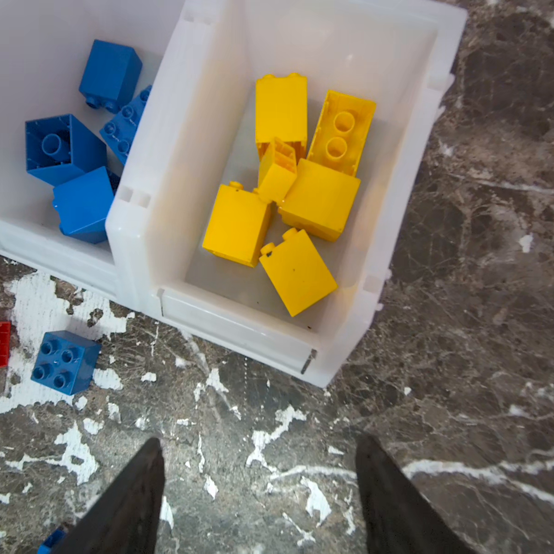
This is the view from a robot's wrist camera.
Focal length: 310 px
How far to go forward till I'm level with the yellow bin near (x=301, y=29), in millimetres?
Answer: That'd be 144 mm.
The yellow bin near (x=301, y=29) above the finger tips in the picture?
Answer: Yes.
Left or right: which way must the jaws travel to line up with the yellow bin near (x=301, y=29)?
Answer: Right!
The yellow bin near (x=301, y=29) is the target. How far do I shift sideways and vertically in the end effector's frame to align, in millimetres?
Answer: It's 26 mm to the right and 124 mm up.
